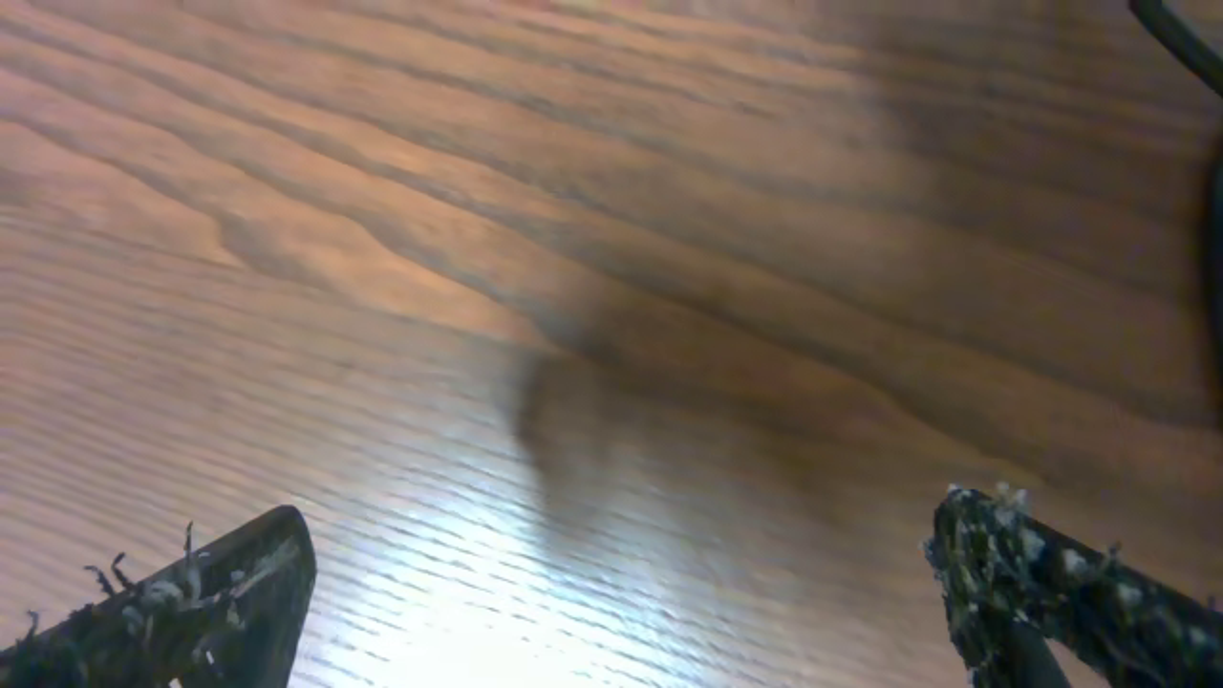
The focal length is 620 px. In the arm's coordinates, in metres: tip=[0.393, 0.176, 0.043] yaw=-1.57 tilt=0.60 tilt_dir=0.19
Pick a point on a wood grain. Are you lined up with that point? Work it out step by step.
Wood grain: at (579, 287)
Spot straight below the gripper: (634, 525)
Gap right in the image ≈ -0.013 m
Gap up in the image ≈ 0.056 m
Image right, in the arm's axes = (cos(yaw), sin(yaw)) = (cos(-1.57), sin(-1.57)) = (0.001, -1.000)
Image up, in the arm's axes = (-sin(yaw), cos(yaw)) = (1.000, 0.001)
Move = gap right · image right + gap up · image up = -0.013 · (0.001, -1.000) + 0.056 · (1.000, 0.001) = (0.056, 0.013) m
Target = tip + move = (0.393, 0.176) + (0.056, 0.013) = (0.449, 0.189) m
Distance to move = √(0.056² + 0.013²) = 0.057 m
Lined up (within 0.02 m)? 0.057 ≥ 0.02, so no
